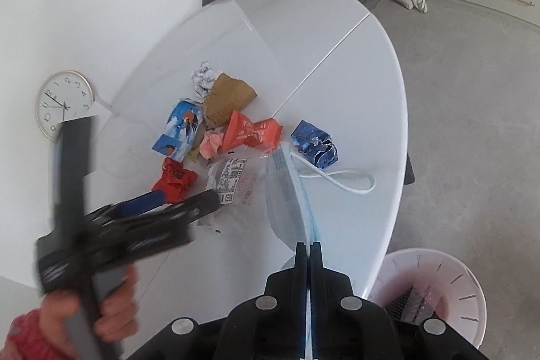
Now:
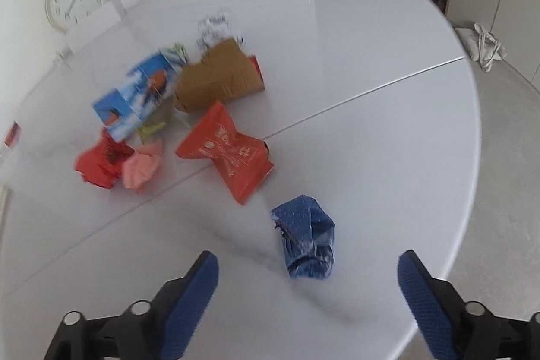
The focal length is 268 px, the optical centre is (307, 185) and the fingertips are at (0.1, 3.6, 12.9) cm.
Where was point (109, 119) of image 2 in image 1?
[168, 152]
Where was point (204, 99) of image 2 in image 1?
[225, 113]
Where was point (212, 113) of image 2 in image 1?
[234, 117]
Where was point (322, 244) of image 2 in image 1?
[326, 141]
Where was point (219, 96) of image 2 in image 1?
[233, 108]
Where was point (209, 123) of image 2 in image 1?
[235, 123]
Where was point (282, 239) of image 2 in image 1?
[305, 154]
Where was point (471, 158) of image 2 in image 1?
[394, 69]
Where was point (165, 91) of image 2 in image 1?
[197, 120]
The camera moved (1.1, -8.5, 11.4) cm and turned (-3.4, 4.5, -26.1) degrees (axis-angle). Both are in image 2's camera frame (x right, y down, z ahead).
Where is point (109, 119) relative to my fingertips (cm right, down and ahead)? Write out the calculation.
In image 1: (168, 152)
Lens distortion: too large to triangulate
Estimated depth ≈ 18.3 cm
Right of the camera ≈ -17.5 cm
Down from the camera ≈ -5.8 cm
From the fingertips = (right, down, depth) - fingertips = (-17.5, -5.8, 18.3) - (0.1, 3.6, 12.9) = (-17.6, -9.4, 5.4) cm
Between the fingers? no
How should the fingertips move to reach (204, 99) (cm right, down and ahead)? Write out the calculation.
In image 1: (225, 113)
Lens distortion: too large to triangulate
Estimated depth ≈ 20.4 cm
Right of the camera ≈ -8.6 cm
Down from the camera ≈ -7.2 cm
From the fingertips = (right, down, depth) - fingertips = (-8.6, -7.2, 20.4) - (0.1, 3.6, 12.9) = (-8.7, -10.8, 7.5) cm
Between the fingers? no
